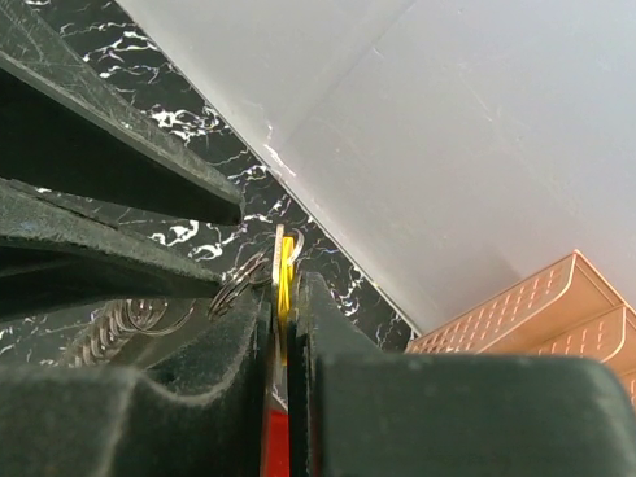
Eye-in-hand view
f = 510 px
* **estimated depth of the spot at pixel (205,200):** 13 centimeters.
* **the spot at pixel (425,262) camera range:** 74 centimeters.
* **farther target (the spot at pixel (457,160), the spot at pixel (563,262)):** The spot at pixel (457,160).
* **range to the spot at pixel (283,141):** 77 centimeters.
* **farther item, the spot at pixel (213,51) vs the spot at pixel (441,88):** The spot at pixel (213,51).
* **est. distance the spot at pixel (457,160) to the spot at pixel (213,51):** 40 centimeters.
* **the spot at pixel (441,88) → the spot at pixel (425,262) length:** 25 centimeters.
